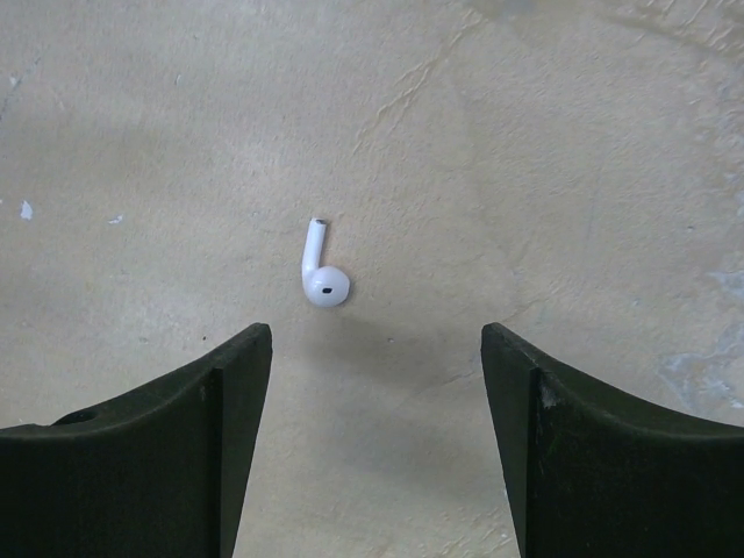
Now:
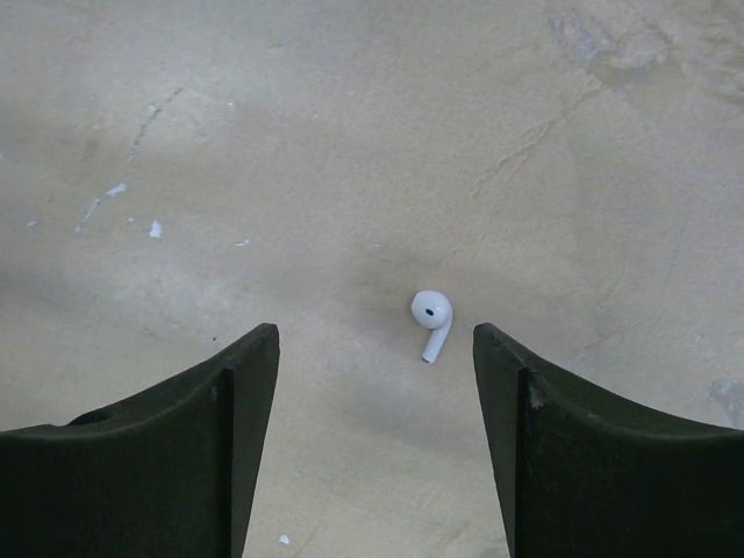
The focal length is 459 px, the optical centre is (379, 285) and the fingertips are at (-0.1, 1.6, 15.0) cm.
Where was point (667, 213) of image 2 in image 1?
[577, 158]
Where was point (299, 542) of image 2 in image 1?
out of view
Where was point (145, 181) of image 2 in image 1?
[12, 159]
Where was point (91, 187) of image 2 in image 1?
out of view
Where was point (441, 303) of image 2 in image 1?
[339, 280]
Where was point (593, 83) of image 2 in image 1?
[473, 17]
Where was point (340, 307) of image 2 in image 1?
[223, 286]
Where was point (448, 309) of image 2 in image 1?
[346, 285]
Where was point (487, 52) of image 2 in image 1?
out of view
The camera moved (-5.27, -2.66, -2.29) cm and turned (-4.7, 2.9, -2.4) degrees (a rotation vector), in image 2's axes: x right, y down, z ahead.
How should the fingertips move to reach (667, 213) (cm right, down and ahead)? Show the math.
Match in image 1: (577, 158)
Lens distortion: small
With the camera's turn undone = (577, 158) rotated by (4.7, -2.9, 2.4) degrees = (561, 128)
Shift in x = 561 - 667 = -106 px
Pixels from centre = 561 - 379 = 182 px
Depth = (focal length * move right - pixels from centre * move ahead) / shift = (459 * (-5.27) - 182 * (-2.29)) / (-106) = (-2418.93 - (-416.78)) / (-106) = -2002.15 / (-106) = 18.9 cm
Right of the camera ≈ 12.1 cm
Down from the camera ≈ -3.0 cm
Offset = (right, down, depth) - fingertips = (12.1, -3.0, 18.9) - (-0.1, 1.6, 15.0) = (12.2, -4.6, 3.9) cm
Between the fingers? no
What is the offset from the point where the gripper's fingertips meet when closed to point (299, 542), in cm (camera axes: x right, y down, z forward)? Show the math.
Match in image 1: out of view, so can't triangulate
Depth ≈ 23.2 cm
Right of the camera ≈ -4.1 cm
Down from the camera ≈ 13.2 cm
Offset = (right, down, depth) - fingertips = (-4.1, 13.2, 23.2) - (-0.1, 1.6, 15.0) = (-4.0, 11.6, 8.2) cm
Between the fingers? no
